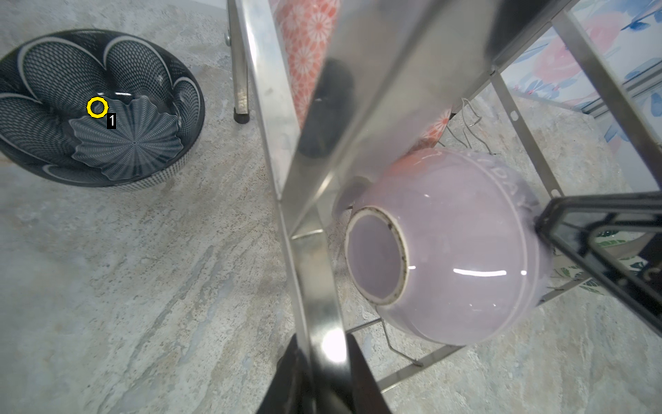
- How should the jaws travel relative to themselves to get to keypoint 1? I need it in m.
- left by 0.179m / up by 0.075m / forward by 0.140m
